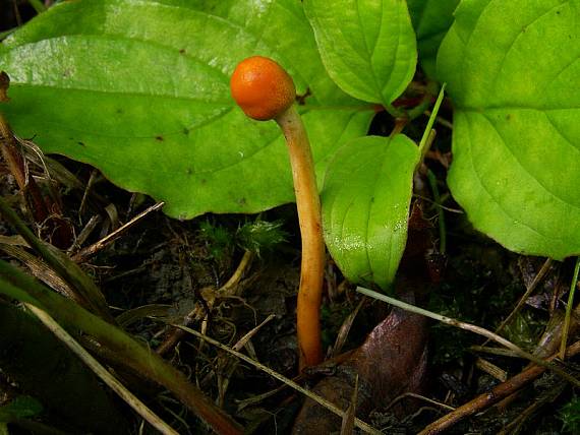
### depth from camera for the mushroom cap
(in millimeters) Format: JSON
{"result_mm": 153}

### distance camera the thin stick at (442,319)
(in millimeters) Format: JSON
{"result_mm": 163}

### From the camera, how far is the orange mushroom? (in millimeters) Format: JSON
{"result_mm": 155}

### What's the distance from my viewpoint to the green leaf at (368,206)? (in millimeters) Format: JSON
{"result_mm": 169}

### What depth does the camera see the dry grass blade at (113,235) at? (in millimeters) Format: JSON
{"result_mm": 181}

### Tell me the distance between the green stem at (440,211) and the mushroom cap at (262,87). (in millimeters) Format: JSON
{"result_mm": 51}

